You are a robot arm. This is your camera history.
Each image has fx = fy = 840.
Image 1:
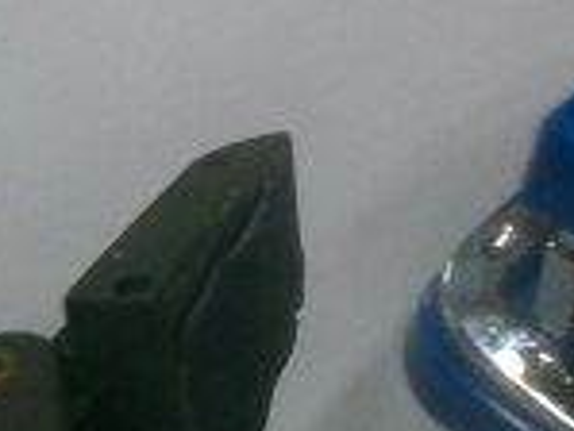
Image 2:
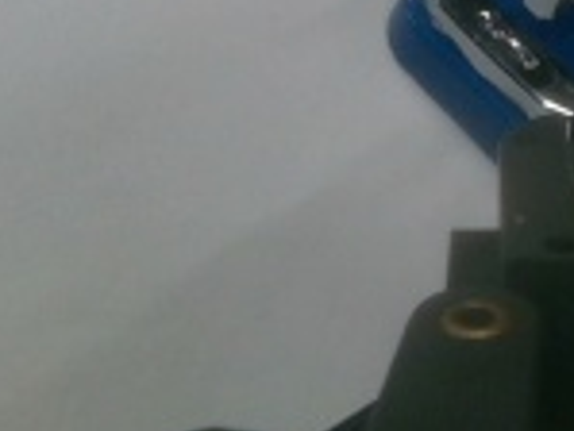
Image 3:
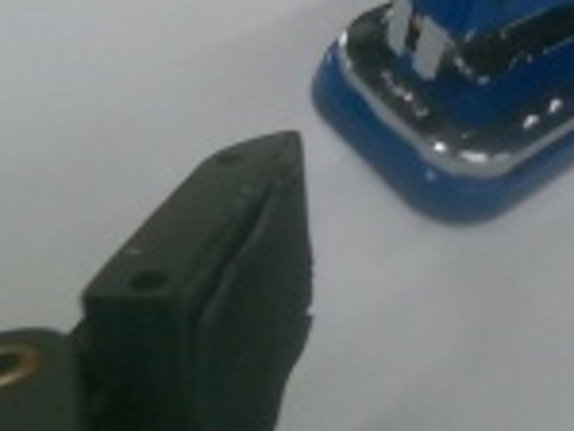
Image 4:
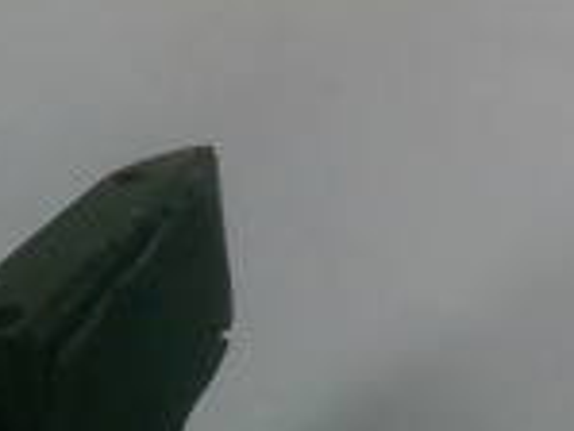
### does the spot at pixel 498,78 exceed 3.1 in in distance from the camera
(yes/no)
yes

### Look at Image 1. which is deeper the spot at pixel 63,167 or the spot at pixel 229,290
spot at pixel 63,167

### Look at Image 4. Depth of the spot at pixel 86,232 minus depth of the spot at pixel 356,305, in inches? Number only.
-3.0

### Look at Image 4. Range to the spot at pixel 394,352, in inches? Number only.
6.0

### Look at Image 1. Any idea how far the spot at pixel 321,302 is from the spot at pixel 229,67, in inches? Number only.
2.5

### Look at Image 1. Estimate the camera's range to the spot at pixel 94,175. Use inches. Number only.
6.6

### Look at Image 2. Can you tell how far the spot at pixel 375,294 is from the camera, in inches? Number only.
5.2

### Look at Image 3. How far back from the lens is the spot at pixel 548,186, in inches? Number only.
7.5

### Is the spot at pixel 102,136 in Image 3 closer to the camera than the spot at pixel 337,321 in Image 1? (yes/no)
no

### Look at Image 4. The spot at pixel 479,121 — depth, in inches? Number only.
7.1

